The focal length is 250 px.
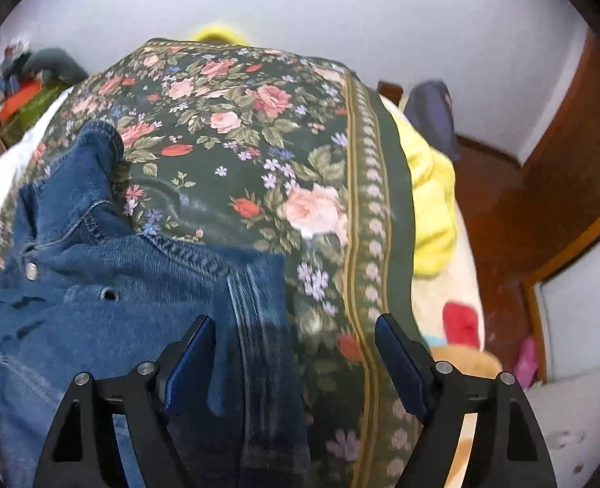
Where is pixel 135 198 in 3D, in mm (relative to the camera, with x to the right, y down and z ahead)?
(-126, -36, 157)

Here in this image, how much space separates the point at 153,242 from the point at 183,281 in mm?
27

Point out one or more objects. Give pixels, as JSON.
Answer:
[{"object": "sleeve", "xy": [251, 341]}]

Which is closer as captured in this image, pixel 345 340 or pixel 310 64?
pixel 345 340

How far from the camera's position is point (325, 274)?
181 millimetres

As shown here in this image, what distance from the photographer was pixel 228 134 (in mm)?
224

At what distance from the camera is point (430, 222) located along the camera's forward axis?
0.694 feet

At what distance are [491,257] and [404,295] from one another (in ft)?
3.381

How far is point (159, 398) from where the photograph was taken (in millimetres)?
56

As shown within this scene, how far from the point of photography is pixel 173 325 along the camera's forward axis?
0.340ft

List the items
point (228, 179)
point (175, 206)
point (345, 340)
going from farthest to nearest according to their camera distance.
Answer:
point (228, 179), point (175, 206), point (345, 340)

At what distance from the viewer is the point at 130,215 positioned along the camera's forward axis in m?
0.151

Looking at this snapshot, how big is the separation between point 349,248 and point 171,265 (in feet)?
0.425

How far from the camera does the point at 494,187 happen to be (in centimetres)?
112.8

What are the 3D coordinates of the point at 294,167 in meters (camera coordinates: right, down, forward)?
(-0.005, -0.071, 0.221)

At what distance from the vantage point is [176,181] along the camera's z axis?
0.170 meters

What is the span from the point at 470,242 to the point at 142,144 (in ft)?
3.768

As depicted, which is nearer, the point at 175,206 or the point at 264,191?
the point at 175,206
